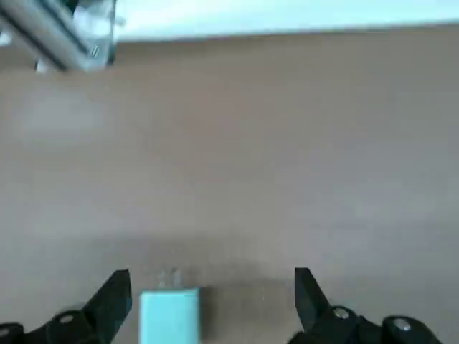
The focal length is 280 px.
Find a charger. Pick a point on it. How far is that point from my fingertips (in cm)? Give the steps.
Where the fingertips would meet: pixel (215, 270), depth ≈ 15.6 cm
Charger: pixel (169, 316), depth ≈ 20.3 cm
Forward = object depth - fingertip depth = 20.3 - 15.6 = 4.7 cm
Right of the fingertips ≈ -3.6 cm
Down from the fingertips ≈ 5.1 cm
Straight-line distance = sqrt(forward^2 + right^2 + down^2) = sqrt(4.7^2 + (-3.6)^2 + 5.1^2) = 7.8 cm
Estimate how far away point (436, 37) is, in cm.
27.5
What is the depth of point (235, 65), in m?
0.281
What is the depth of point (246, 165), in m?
0.255
